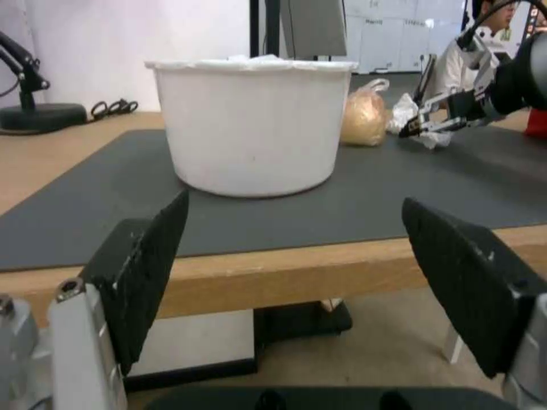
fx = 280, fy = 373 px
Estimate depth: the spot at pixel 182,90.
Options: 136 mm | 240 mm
240 mm
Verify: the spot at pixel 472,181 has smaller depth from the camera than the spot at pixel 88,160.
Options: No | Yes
Yes
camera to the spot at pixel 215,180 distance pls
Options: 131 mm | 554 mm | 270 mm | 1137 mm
270 mm
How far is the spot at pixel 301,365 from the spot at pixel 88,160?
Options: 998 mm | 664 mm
998 mm
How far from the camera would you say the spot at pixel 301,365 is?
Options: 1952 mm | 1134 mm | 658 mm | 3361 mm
1134 mm
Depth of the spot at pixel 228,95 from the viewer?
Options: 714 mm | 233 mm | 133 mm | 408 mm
233 mm
